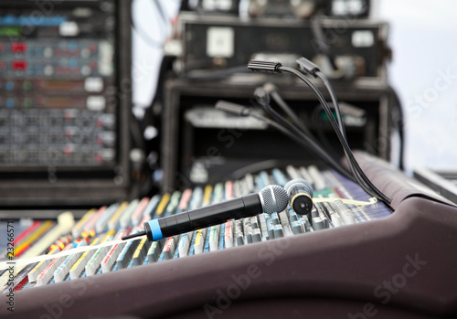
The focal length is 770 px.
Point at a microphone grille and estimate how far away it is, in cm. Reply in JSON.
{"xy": [273, 198], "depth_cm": 120.1}
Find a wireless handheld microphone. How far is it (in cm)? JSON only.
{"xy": [216, 214], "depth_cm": 119.4}
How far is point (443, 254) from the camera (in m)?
1.068
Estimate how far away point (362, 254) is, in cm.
106.2
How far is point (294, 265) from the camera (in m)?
1.060
